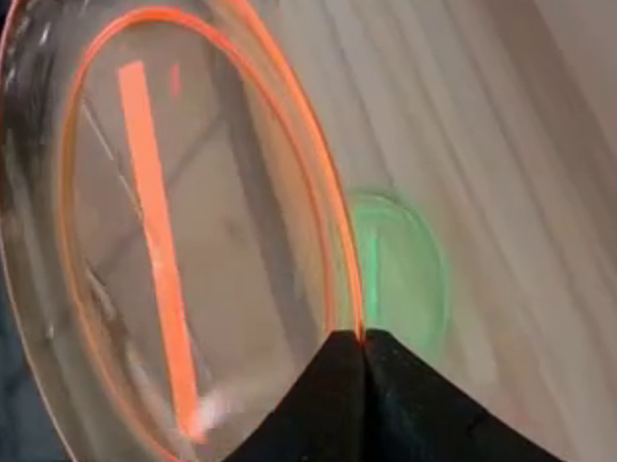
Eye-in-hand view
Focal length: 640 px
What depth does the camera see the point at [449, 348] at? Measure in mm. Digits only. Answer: 413
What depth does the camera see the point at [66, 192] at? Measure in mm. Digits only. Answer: 187
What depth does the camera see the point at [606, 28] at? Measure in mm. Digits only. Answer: 339
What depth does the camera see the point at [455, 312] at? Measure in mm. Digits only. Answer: 411
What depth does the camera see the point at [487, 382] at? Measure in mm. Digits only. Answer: 389
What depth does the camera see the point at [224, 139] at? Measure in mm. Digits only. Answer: 149
